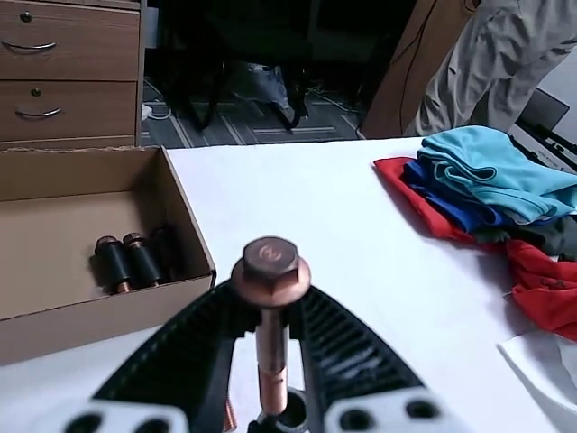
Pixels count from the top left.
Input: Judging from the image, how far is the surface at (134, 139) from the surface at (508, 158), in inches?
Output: approximately 42.9 in
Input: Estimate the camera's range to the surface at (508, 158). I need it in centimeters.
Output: approximately 52.6 cm
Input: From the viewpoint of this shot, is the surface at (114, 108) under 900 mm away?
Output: no
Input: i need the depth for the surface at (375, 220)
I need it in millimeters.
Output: approximately 465 mm
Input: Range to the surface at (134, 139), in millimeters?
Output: approximately 1282 mm
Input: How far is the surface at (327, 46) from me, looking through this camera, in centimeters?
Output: approximately 215.5 cm
